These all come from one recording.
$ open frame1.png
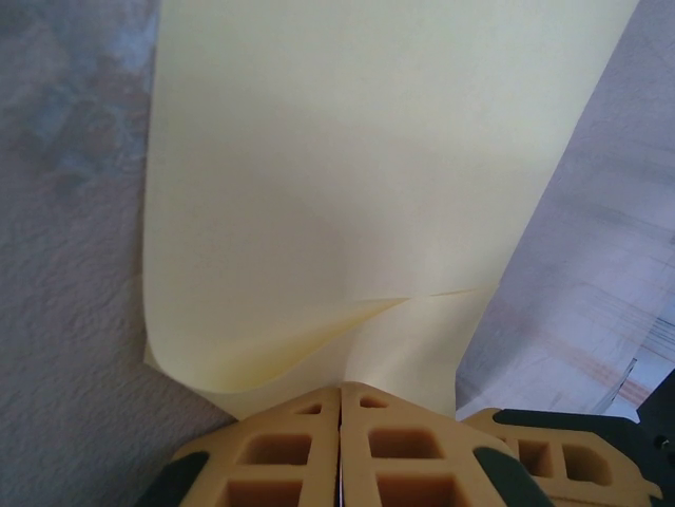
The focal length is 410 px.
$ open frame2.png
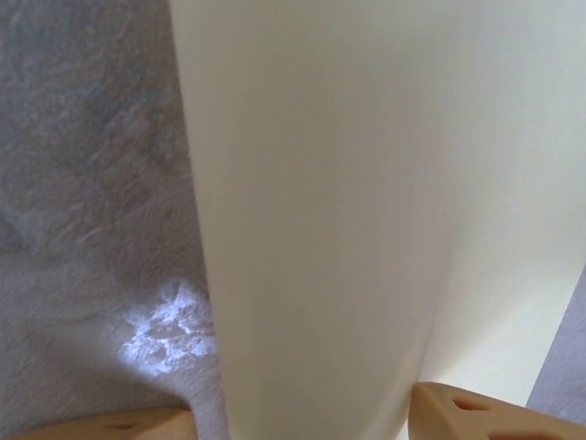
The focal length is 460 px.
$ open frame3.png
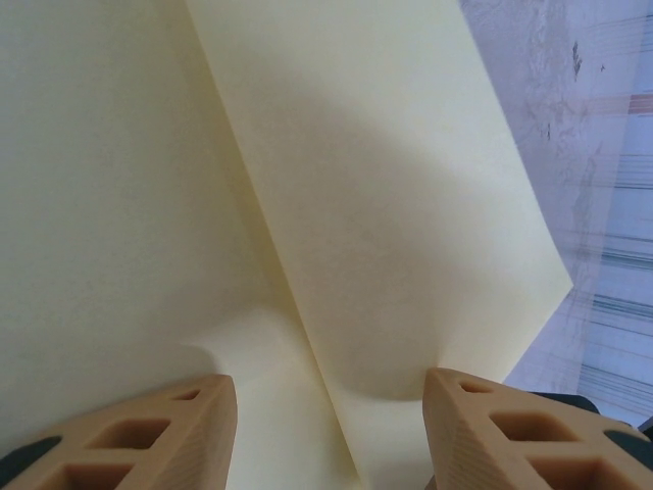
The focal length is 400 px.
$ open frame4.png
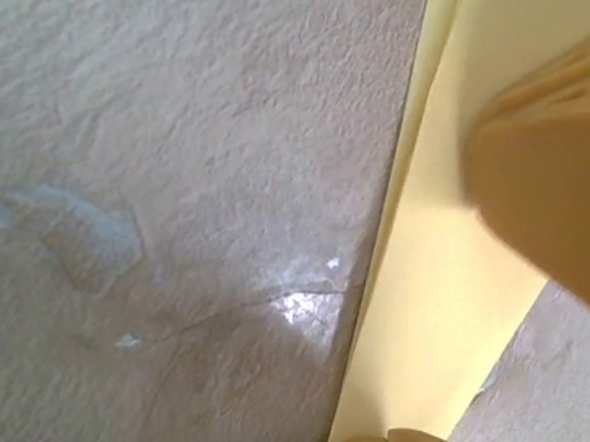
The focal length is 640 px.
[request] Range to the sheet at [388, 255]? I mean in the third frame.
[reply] 11.5 cm
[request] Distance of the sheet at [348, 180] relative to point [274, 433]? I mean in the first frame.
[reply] 4.5 cm
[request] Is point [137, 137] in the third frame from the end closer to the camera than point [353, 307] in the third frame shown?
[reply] yes
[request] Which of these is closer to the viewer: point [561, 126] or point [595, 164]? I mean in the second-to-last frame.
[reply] point [561, 126]
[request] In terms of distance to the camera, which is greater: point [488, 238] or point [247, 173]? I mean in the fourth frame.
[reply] point [488, 238]
